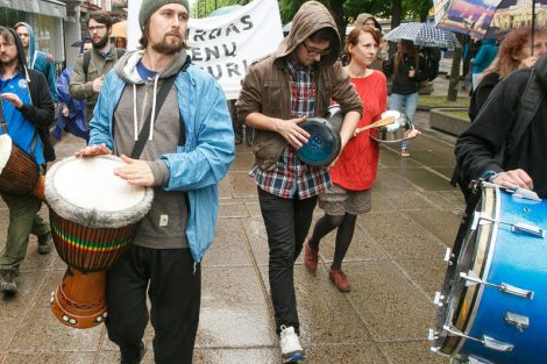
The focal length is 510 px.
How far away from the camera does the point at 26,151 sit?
3.52 m

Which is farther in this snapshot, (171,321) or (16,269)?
(16,269)

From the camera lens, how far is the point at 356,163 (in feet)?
12.5

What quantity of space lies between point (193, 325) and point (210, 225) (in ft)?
1.55

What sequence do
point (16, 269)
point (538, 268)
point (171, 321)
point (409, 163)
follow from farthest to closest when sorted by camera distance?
point (409, 163)
point (16, 269)
point (171, 321)
point (538, 268)

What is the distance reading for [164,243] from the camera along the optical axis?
2.12 metres

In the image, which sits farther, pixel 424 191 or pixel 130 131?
pixel 424 191

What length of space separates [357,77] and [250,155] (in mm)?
4366

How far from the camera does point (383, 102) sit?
4070mm

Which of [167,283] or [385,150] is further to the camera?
[385,150]

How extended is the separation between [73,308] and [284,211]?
1.32 m

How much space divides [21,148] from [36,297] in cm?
113

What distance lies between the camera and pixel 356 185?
383 cm

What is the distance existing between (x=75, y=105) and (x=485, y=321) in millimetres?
4392

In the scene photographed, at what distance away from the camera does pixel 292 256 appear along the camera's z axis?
2.99 metres

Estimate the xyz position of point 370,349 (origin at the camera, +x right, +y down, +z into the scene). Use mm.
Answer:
(549, 1002, 3184)

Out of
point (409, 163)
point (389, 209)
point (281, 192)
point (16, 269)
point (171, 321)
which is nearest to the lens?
point (171, 321)

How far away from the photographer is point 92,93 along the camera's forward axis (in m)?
4.71

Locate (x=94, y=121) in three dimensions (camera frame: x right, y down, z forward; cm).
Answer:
(-82, -28, 221)

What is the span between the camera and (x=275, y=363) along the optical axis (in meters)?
2.97

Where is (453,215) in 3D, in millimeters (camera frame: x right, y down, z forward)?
(1843, 360, 5841)

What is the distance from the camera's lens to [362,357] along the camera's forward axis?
3.10m

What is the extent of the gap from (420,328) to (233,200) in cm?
298
